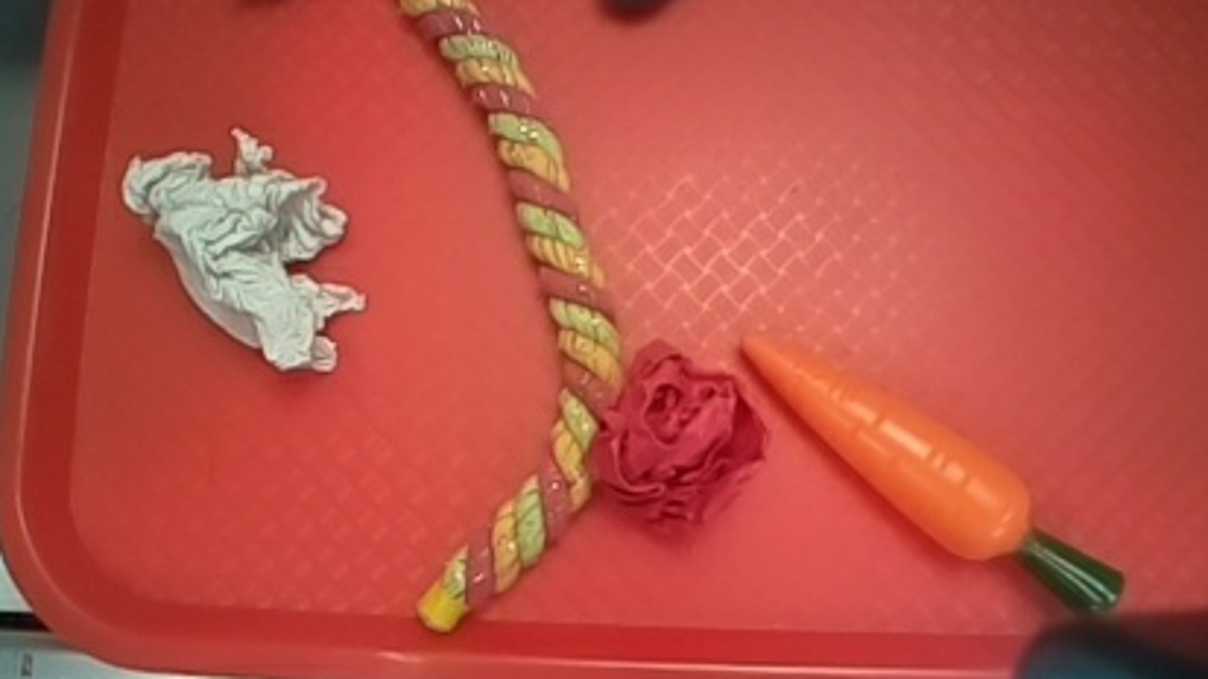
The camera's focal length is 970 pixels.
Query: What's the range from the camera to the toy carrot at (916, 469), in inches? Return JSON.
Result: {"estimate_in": 10.3}
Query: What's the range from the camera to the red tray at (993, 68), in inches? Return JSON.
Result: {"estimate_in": 11.7}
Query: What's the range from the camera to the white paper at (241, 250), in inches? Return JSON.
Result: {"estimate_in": 10.1}
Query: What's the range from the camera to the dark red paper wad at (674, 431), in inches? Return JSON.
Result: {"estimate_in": 9.5}
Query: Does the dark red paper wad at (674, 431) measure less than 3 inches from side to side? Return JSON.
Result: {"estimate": true}
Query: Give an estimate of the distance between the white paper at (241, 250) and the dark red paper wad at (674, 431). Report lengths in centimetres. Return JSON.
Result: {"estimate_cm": 12.5}
